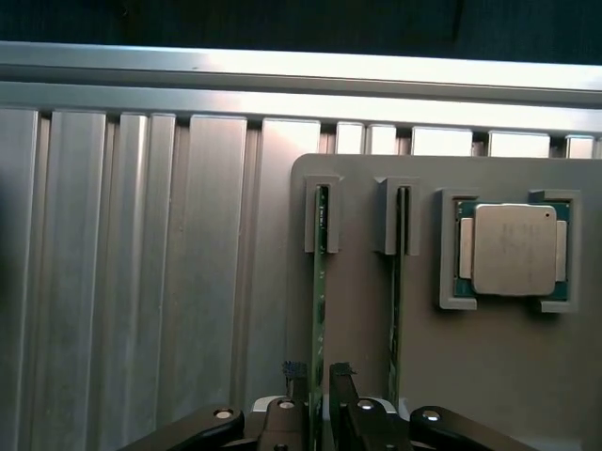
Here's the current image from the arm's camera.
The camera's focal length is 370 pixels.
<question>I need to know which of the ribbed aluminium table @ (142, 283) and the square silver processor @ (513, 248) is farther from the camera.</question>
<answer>the ribbed aluminium table</answer>
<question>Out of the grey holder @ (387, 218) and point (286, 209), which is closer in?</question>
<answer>the grey holder @ (387, 218)</answer>
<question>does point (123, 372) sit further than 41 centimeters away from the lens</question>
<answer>no</answer>
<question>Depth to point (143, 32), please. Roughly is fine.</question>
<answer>around 106 centimeters</answer>
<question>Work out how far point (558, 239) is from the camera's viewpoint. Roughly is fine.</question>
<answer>around 17 centimeters</answer>
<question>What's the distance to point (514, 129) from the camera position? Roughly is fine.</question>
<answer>around 19 centimeters</answer>
